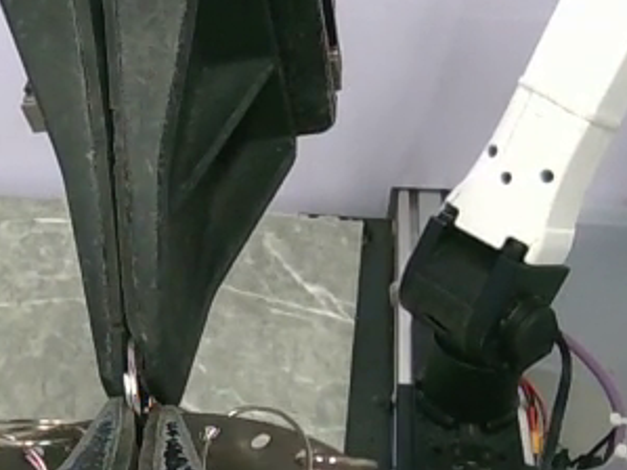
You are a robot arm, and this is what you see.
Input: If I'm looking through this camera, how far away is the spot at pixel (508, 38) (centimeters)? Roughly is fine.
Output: 75 centimeters.
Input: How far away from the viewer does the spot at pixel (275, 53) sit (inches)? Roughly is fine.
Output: 7 inches.
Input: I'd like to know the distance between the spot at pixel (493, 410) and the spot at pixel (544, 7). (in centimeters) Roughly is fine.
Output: 35 centimeters.
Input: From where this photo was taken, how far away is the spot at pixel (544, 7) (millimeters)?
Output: 731 millimeters.
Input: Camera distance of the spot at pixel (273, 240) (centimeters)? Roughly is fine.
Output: 76 centimeters.
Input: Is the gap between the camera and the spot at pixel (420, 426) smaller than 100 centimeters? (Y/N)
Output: Y.
